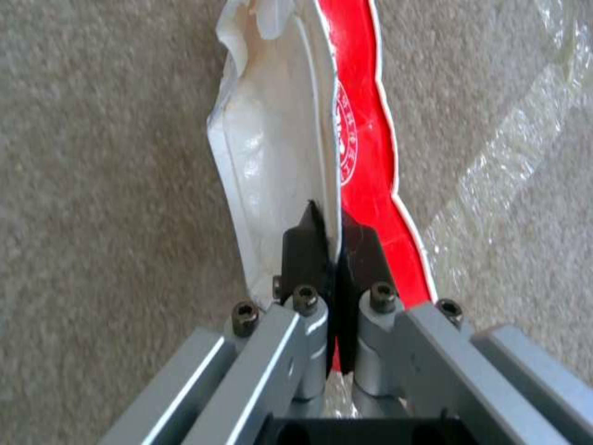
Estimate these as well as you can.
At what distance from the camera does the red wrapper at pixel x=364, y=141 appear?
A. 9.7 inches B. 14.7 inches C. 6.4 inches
C

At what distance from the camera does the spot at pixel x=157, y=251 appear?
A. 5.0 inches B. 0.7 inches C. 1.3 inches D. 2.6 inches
A

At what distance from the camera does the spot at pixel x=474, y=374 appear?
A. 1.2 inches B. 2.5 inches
B

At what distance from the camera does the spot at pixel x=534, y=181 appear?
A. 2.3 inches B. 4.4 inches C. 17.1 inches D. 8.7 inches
D

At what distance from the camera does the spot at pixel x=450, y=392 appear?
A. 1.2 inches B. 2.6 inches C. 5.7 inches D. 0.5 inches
B

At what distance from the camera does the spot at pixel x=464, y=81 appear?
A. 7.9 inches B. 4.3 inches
A

